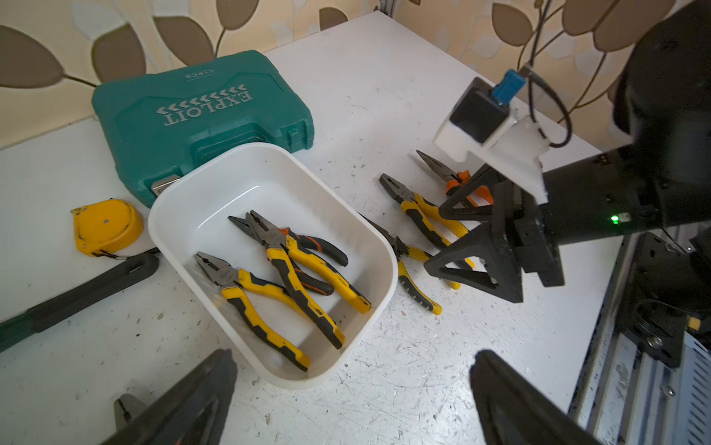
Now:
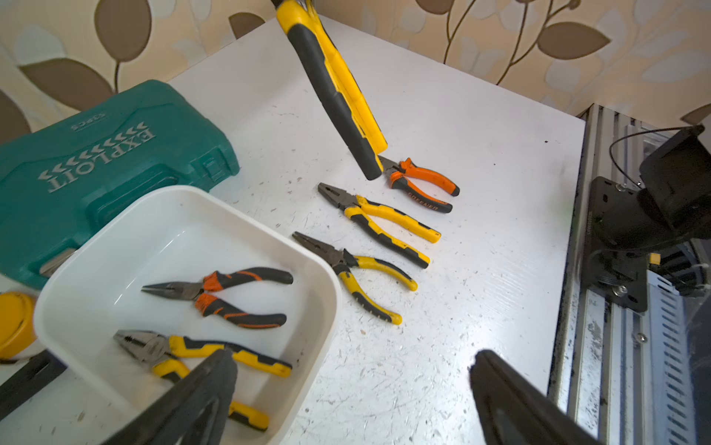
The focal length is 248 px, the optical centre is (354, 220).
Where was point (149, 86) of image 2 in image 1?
[251, 55]
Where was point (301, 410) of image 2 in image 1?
[341, 364]
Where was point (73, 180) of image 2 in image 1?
[183, 120]
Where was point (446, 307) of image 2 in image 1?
[482, 313]
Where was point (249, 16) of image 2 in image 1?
[336, 12]
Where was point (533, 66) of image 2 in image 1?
[598, 113]
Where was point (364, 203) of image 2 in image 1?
[420, 200]
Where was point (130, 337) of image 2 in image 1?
[207, 259]
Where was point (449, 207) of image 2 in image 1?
hidden
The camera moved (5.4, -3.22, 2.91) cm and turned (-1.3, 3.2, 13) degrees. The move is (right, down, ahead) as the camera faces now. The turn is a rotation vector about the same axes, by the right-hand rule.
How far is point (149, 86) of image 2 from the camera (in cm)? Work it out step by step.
Same point in image 1: (251, 55)
Lens distortion: small, but non-square pixels can throw off triangulation
Depth ~ 36.1 cm
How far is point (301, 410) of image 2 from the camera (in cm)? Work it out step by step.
Same point in image 1: (341, 364)
Lens distortion: small, but non-square pixels can throw off triangulation
Depth ~ 23.7 cm
